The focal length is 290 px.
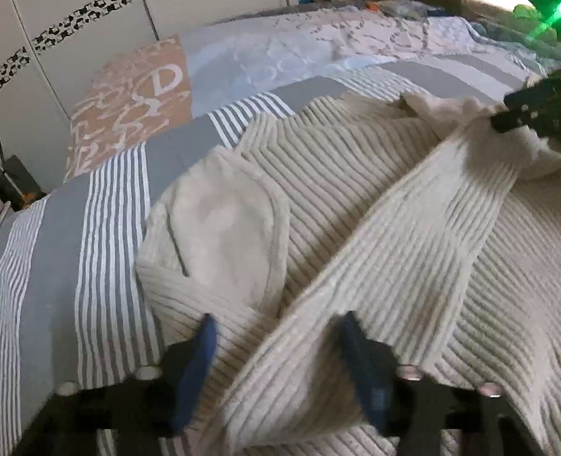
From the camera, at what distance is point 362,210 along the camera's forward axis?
191 mm

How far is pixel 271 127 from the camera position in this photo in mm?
275

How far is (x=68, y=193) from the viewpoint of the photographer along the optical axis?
1.010 ft

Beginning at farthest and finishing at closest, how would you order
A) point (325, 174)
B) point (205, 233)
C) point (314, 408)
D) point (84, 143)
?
point (84, 143)
point (325, 174)
point (205, 233)
point (314, 408)

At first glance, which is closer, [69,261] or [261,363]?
[261,363]

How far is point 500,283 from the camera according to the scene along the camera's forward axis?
0.443ft

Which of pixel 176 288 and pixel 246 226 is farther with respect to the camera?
pixel 246 226

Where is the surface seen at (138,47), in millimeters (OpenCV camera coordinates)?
(-1033, -1346, 1634)

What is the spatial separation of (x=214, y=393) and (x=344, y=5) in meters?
2.372

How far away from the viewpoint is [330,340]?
4.55 inches

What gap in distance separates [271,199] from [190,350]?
5.52 inches

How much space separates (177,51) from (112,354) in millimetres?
1389

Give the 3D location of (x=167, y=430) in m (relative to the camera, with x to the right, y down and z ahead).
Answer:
(-0.029, 0.052, 0.057)

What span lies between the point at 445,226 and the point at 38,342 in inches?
12.97

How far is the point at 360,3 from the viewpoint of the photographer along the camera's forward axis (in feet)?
5.408

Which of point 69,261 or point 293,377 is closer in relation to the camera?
point 293,377

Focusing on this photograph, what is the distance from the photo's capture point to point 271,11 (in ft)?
5.519

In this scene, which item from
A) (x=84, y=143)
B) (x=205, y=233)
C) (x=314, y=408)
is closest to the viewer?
(x=314, y=408)

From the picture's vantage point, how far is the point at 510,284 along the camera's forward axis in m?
0.132

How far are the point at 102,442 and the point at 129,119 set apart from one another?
103.6 centimetres

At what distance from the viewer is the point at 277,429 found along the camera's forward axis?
0.097m

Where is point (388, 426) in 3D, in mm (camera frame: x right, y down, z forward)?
(29, 52, 59)

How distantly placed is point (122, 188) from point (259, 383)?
0.864ft
